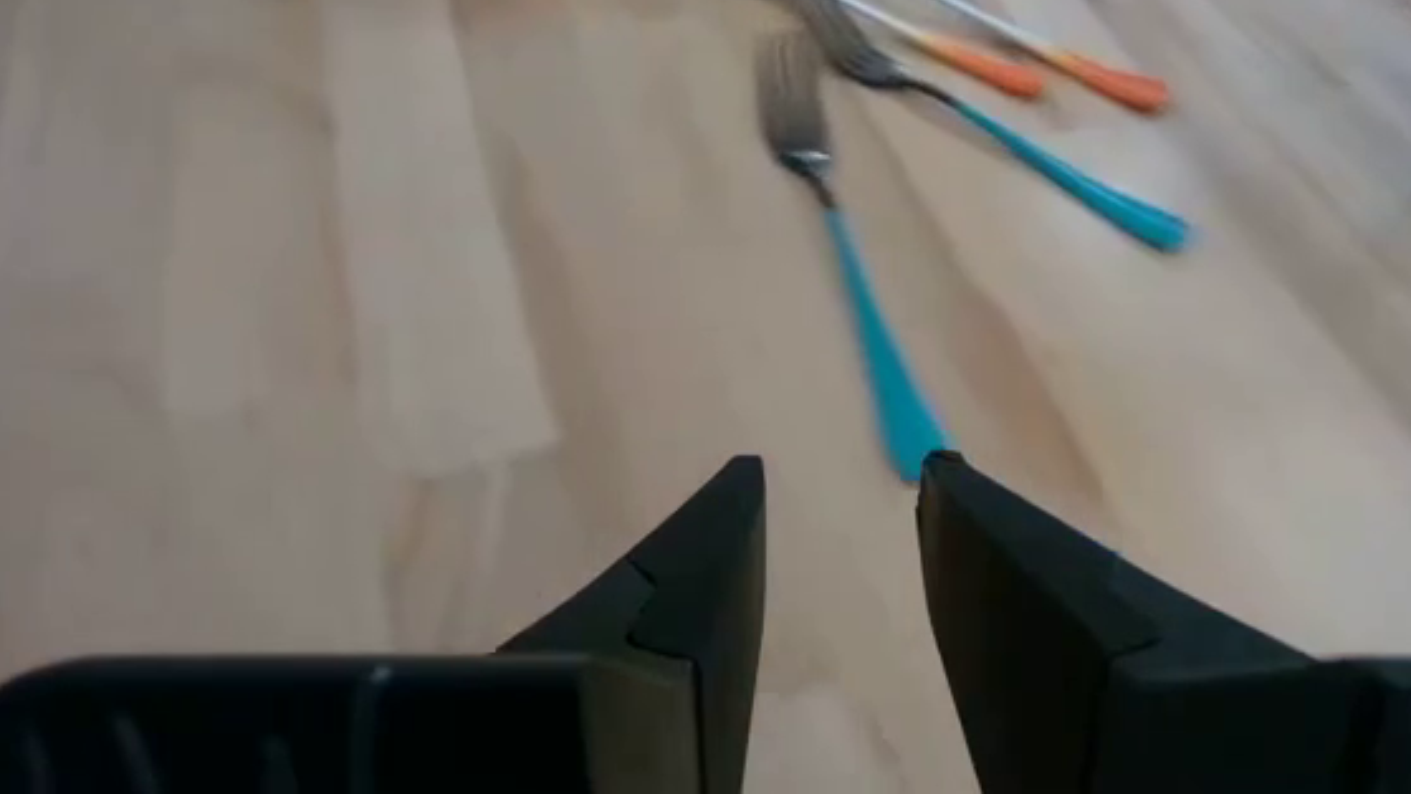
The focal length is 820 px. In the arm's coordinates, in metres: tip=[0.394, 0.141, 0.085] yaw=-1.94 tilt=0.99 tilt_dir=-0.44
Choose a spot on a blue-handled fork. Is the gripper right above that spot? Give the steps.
Blue-handled fork: at (855, 276)
Spot straight below the gripper: (773, 679)
Offset right in the image ≈ 0.025 m
Offset up in the image ≈ 0.122 m
Image right, in the arm's axes = (cos(yaw), sin(yaw)) = (cos(-1.94), sin(-1.94)) = (-0.361, -0.933)
Image up, in the arm's axes = (-sin(yaw), cos(yaw)) = (0.933, -0.361)
Move = offset right × image right + offset up × image up = 0.025 × (-0.361, -0.933) + 0.122 × (0.933, -0.361) = (0.105, -0.067) m
Goal = tip + move = (0.394, 0.141) + (0.105, -0.067) = (0.499, 0.074) m
Distance to move = √(0.105² + (-0.067)²) = 0.125 m
Lined up (within 0.02 m)? 0.125 ≥ 0.02, so no
